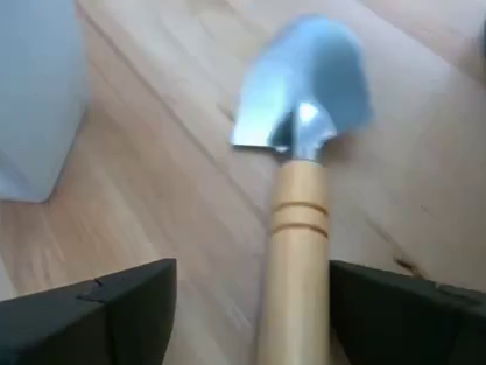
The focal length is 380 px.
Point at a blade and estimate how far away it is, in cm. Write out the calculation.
Position in the image: (307, 69)
Opposite edges: (241, 93), (361, 70)
Size in the image = sqrt((361 - 241)^2 + (93 - 70)^2) = 122 px
Physical size ≈ 4.0 cm
Distance from the camera = focal length * physical size / size in the image = 380 * 4.0 / 122 = 12.5 cm
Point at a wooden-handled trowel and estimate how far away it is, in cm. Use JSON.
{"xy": [304, 104], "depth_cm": 12.0}
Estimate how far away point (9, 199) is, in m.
0.124
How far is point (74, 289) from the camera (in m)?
0.071
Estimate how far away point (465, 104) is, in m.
0.123
